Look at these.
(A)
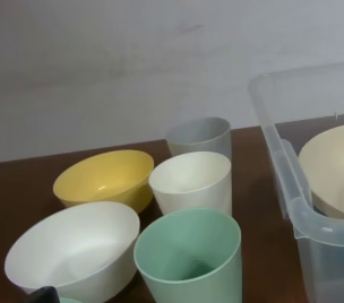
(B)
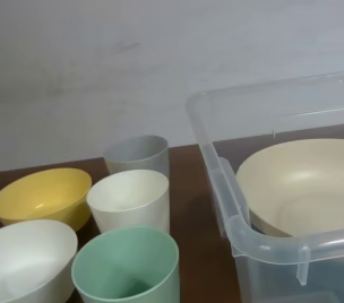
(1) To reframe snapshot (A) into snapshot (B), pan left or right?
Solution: Right
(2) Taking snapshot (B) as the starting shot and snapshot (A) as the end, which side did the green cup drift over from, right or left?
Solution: Left
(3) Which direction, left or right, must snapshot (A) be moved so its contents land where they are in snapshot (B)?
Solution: Left
